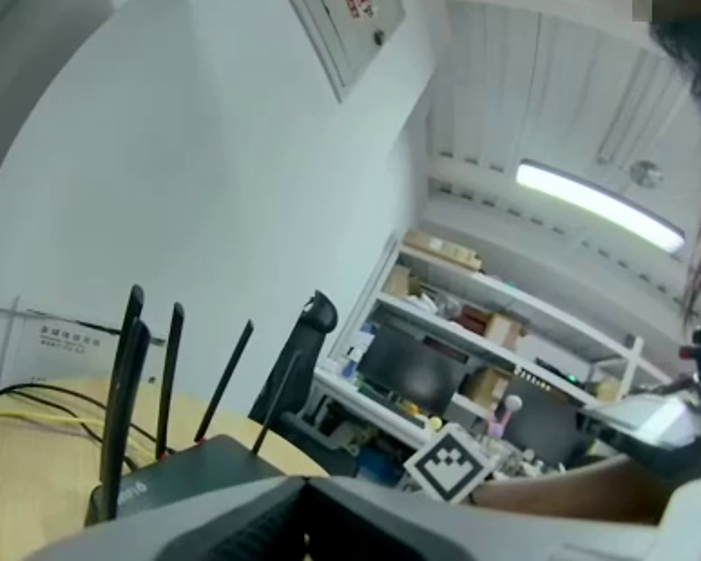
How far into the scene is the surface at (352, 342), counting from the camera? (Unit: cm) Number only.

196.5

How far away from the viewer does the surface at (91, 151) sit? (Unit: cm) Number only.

28.5

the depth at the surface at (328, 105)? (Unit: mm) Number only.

725

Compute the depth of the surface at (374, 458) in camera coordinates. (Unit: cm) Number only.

180.4

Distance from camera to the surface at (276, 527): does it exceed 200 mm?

No

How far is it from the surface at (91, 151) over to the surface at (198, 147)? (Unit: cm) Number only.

19.1

